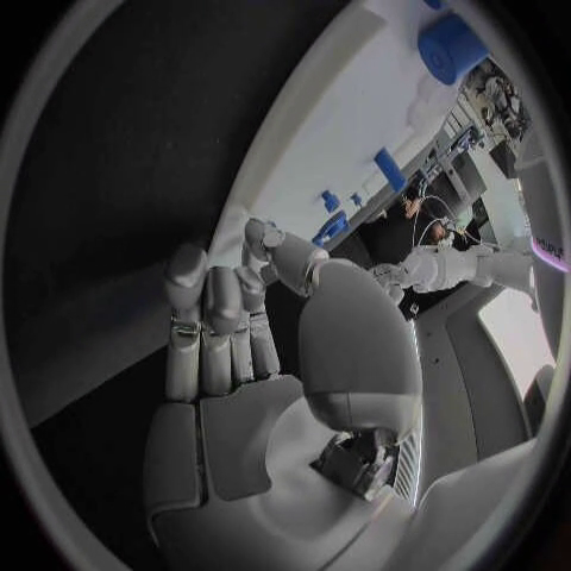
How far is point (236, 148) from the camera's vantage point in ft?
0.227

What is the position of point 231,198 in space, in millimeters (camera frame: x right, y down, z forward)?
(-31, -43, 91)

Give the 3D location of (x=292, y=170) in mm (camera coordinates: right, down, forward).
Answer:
(6, -49, 78)

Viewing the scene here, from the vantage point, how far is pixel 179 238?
92mm

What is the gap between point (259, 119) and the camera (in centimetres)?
6.3

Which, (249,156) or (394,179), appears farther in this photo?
(394,179)

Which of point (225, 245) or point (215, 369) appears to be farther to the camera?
point (225, 245)

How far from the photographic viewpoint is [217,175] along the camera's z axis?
0.076 meters

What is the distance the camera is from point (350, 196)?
0.234 meters

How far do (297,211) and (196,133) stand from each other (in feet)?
0.300

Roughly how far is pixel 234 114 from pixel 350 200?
24.9 centimetres

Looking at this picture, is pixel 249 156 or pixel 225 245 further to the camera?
pixel 225 245

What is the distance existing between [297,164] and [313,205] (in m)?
0.063

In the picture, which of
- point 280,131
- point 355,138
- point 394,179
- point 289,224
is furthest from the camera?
point 289,224

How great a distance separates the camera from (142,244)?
7.2 cm

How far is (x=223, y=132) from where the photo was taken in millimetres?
58

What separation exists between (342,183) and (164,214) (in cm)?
15.0

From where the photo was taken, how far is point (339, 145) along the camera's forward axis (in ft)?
0.266

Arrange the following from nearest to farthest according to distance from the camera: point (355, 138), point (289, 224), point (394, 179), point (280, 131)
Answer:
1. point (280, 131)
2. point (355, 138)
3. point (394, 179)
4. point (289, 224)

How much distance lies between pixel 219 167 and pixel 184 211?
28mm

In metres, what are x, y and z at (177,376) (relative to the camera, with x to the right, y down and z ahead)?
(-0.054, 0.038, 0.068)

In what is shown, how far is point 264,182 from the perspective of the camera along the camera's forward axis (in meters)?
0.075

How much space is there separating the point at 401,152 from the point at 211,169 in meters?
0.266
